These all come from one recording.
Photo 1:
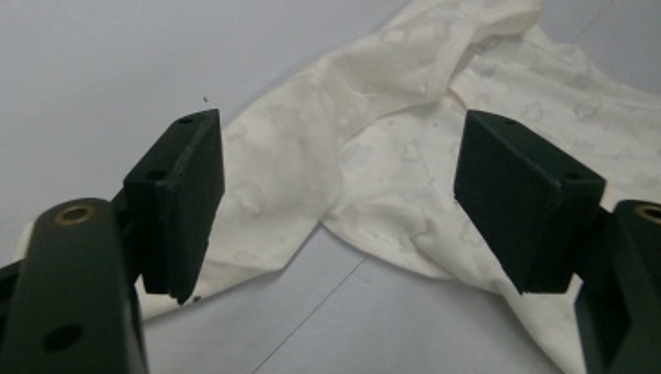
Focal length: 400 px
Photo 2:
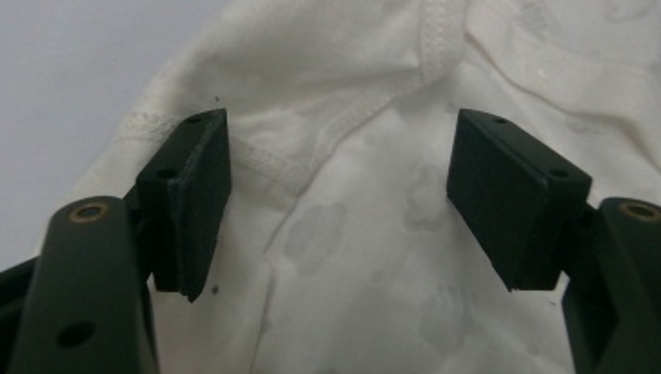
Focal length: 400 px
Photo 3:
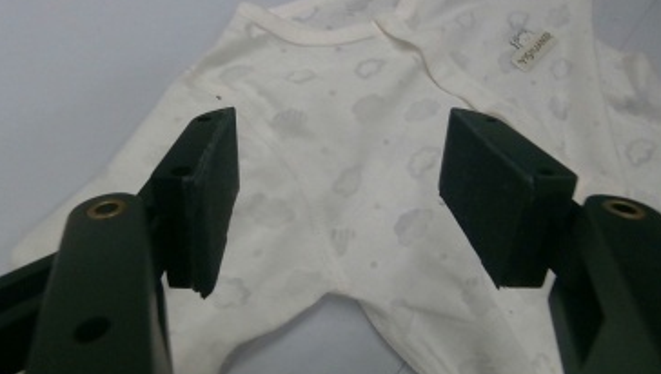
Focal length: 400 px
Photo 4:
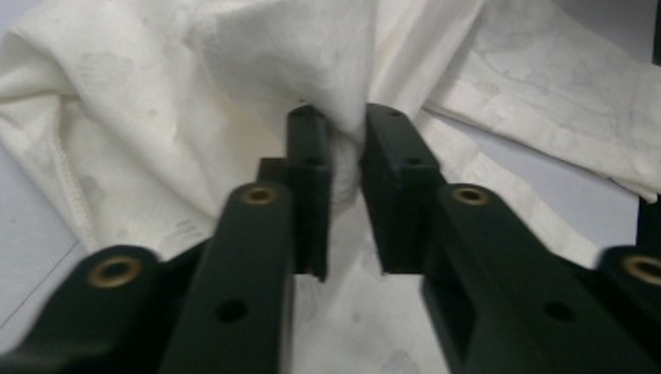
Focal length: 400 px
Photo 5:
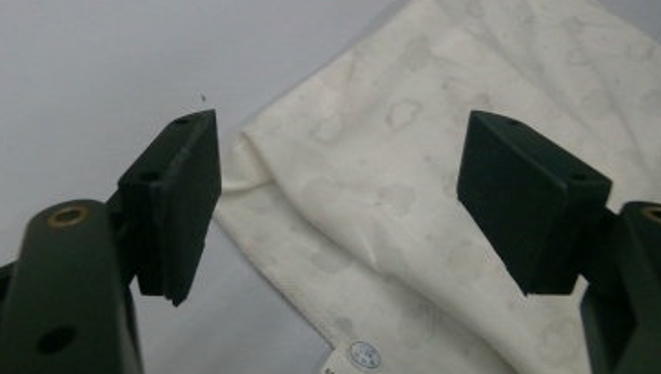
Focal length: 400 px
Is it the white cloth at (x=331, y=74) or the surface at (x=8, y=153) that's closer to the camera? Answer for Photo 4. the white cloth at (x=331, y=74)
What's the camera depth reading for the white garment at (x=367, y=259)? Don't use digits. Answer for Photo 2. ten centimetres
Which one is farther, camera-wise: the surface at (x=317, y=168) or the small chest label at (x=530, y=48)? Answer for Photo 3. the small chest label at (x=530, y=48)
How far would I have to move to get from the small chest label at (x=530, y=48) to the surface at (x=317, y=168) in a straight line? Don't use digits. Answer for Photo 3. sixteen centimetres
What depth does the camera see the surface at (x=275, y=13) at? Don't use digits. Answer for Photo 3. twenty-two centimetres
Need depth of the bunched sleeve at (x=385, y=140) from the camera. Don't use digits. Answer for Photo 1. twenty-three centimetres
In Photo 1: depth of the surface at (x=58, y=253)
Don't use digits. six centimetres
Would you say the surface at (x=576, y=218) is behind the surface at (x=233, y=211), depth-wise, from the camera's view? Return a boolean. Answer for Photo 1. false
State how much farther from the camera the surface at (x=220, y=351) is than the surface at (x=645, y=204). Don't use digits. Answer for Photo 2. two centimetres
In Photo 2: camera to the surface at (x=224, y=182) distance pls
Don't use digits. ten centimetres
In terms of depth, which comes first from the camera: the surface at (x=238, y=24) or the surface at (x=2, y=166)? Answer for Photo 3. the surface at (x=2, y=166)
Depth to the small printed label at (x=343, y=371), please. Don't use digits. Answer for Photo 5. fifteen centimetres
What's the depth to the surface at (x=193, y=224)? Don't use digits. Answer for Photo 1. nine centimetres
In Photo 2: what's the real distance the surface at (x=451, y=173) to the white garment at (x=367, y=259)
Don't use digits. three centimetres
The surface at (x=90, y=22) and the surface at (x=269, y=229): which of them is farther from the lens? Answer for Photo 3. the surface at (x=90, y=22)
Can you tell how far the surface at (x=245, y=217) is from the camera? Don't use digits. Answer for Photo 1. nineteen centimetres
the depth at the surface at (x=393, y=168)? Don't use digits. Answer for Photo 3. twenty centimetres
